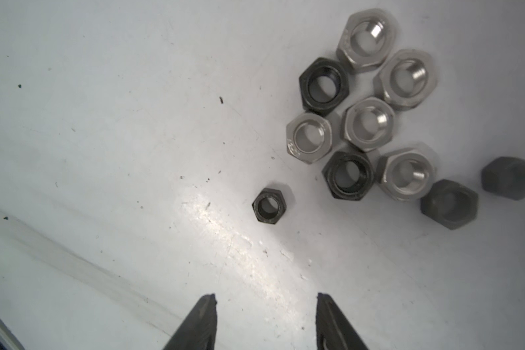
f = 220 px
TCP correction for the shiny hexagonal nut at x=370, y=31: right by 2 inches, up by 4 inches
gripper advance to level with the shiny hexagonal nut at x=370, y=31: 3 inches
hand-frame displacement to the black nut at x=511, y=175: right by 5 inches, up by 2 inches, forward by 1 inch
